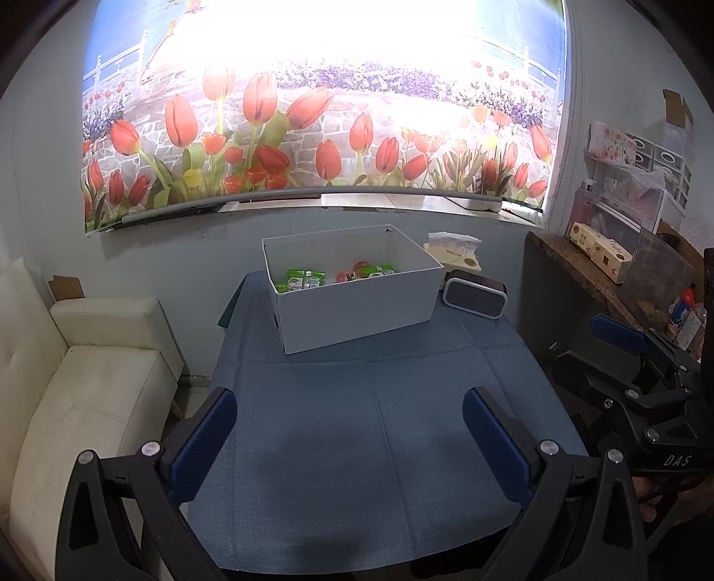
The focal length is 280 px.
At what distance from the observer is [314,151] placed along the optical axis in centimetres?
55.7

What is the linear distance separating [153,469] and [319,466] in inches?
10.99

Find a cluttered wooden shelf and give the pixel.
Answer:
(594,268)

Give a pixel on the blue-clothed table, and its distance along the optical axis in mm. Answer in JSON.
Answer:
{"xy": [371, 425], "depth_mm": 344}

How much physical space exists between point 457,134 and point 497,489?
75.8cm

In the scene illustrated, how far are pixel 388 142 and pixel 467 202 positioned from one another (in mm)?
328

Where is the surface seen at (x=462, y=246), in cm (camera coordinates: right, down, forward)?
(24.8, -13.9, 57.0)

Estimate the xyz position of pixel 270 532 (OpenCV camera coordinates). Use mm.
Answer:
(-89, 244, 217)

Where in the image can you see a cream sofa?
(89, 358)

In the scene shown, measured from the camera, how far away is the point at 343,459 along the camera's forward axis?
0.302 metres

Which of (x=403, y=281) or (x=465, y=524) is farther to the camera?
(x=403, y=281)

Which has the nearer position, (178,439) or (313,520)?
(178,439)

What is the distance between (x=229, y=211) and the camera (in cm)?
63.6

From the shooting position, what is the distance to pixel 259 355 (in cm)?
43.0

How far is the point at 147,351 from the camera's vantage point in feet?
2.393

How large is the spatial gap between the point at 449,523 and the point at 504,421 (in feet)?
0.868

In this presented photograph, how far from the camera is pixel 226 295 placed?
2.554 feet

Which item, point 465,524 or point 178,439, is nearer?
point 178,439

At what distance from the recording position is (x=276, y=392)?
14.80 inches

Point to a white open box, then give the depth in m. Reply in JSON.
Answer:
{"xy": [357, 309], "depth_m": 0.435}

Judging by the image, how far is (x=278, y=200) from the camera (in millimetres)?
693

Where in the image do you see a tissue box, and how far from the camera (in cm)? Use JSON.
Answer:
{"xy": [455, 255], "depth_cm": 58.1}
